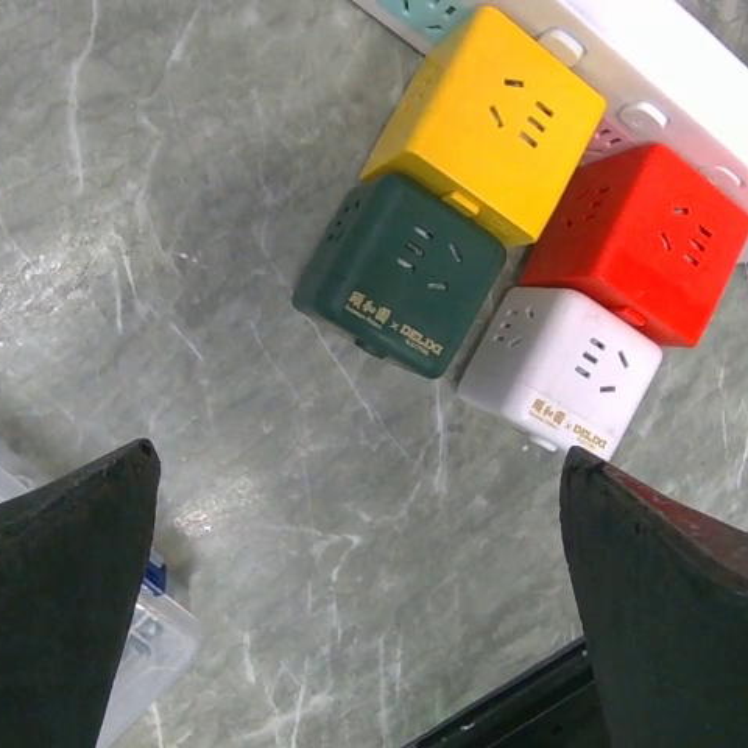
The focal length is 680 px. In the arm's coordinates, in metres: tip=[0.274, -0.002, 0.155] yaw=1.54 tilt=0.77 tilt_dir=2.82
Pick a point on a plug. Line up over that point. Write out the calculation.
Plug: at (564, 365)
Spot straight below the gripper: (278, 366)
Offset right in the image: about 0.104 m
Offset up in the image: about 0.006 m
Image right, in the arm's axes = (cos(yaw), sin(yaw)) = (cos(1.54), sin(1.54)) = (0.031, 1.000)
Image up, in the arm's axes = (-sin(yaw), cos(yaw)) = (-1.000, 0.031)
Move = offset right * image right + offset up * image up = 0.104 * (0.031, 1.000) + 0.006 * (-1.000, 0.031) = (-0.003, 0.104) m
Goal = tip + move = (0.274, -0.002) + (-0.003, 0.104) = (0.271, 0.102) m
Distance to move = sqrt((-0.003)^2 + 0.104^2) = 0.104 m
Lined up before moving (within 0.02 m)? 0.104 >= 0.02, so no
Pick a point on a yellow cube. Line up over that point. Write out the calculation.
Yellow cube: at (496, 117)
Spot straight below the gripper: (278, 366)
Offset right in the image: about 0.067 m
Offset up in the image: about 0.093 m
Image right, in the arm's axes = (cos(yaw), sin(yaw)) = (cos(1.54), sin(1.54)) = (0.031, 1.000)
Image up, in the arm's axes = (-sin(yaw), cos(yaw)) = (-1.000, 0.031)
Move = offset right * image right + offset up * image up = 0.067 * (0.031, 1.000) + 0.093 * (-1.000, 0.031) = (-0.091, 0.070) m
Goal = tip + move = (0.274, -0.002) + (-0.091, 0.070) = (0.183, 0.068) m
Distance to move = sqrt((-0.091)^2 + 0.070^2) = 0.115 m
Lined up before moving (within 0.02 m)? 0.115 >= 0.02, so no
